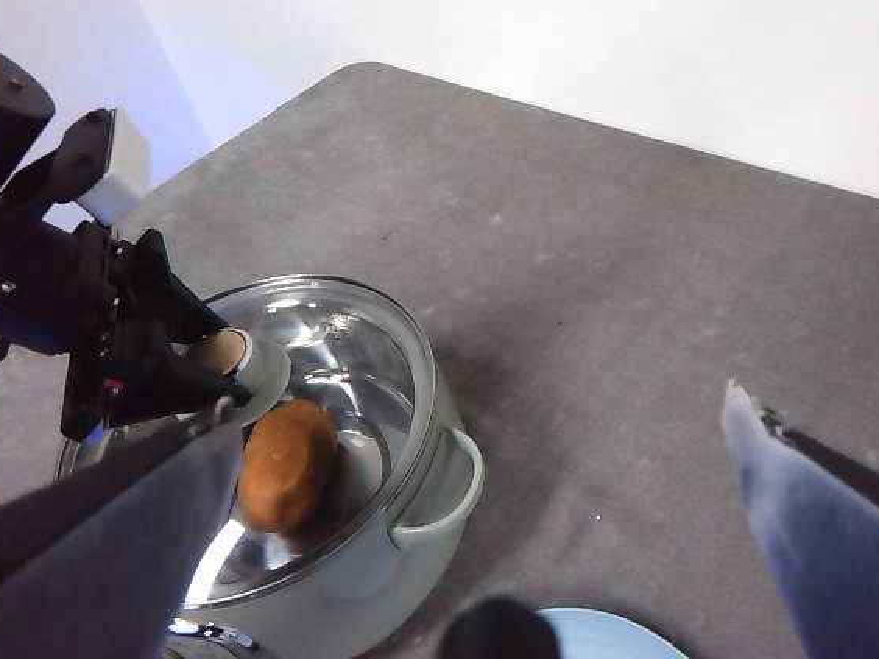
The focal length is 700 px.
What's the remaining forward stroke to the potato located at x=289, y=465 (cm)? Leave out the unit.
26.3
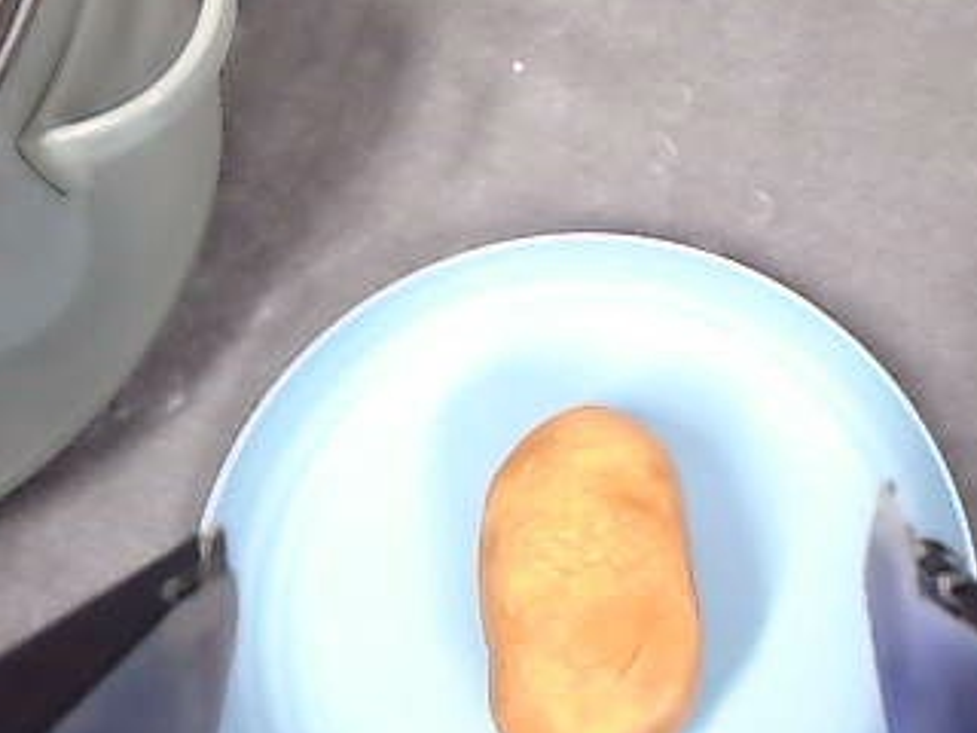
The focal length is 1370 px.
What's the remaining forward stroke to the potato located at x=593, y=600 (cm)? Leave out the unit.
14.9
